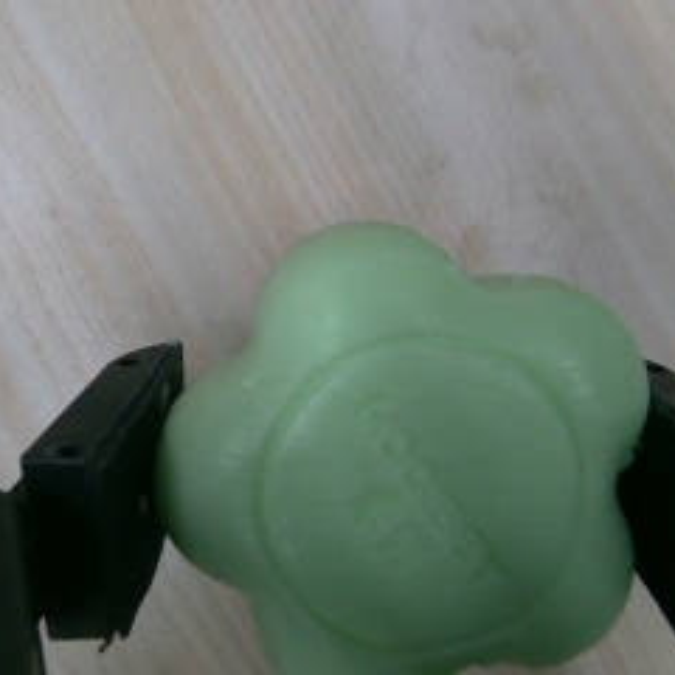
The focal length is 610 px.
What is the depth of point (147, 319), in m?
0.116
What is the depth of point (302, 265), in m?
0.064
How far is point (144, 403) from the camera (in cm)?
7.9
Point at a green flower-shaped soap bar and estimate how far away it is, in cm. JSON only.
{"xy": [397, 454], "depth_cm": 5.9}
